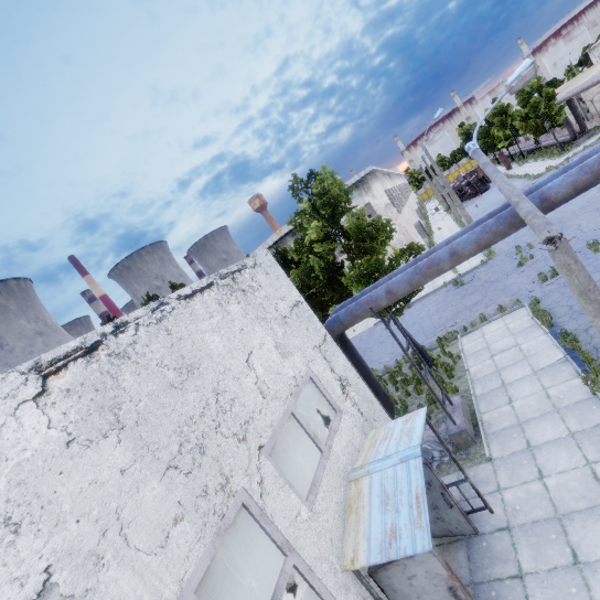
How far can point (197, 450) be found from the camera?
4.66 meters

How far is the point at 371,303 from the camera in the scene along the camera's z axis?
961 cm

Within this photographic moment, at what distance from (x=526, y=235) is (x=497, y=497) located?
782 inches

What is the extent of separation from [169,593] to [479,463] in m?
8.52

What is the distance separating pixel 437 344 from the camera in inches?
658

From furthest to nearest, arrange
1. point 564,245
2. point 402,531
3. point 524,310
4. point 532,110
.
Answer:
1. point 532,110
2. point 524,310
3. point 564,245
4. point 402,531

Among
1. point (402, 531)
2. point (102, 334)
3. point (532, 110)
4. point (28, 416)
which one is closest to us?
point (28, 416)

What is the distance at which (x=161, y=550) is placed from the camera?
3719 mm

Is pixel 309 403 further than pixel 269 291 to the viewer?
Yes

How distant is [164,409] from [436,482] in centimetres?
600

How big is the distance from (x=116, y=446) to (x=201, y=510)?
50.4 inches

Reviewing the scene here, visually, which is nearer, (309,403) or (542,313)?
(542,313)

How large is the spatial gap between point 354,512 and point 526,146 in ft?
220

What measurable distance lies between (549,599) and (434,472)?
2607 millimetres

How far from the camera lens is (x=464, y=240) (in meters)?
8.44

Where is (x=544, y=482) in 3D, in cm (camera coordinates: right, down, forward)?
(555, 414, 760)

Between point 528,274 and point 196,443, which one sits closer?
point 196,443

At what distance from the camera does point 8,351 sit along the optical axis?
82.9m

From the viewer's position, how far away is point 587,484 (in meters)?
6.96

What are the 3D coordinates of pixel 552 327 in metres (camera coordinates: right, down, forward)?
(9.20, 0.99, 12.31)

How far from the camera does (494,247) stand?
24560mm

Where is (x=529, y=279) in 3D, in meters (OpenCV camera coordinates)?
(11.33, -1.00, 16.72)

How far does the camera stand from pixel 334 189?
43.8ft
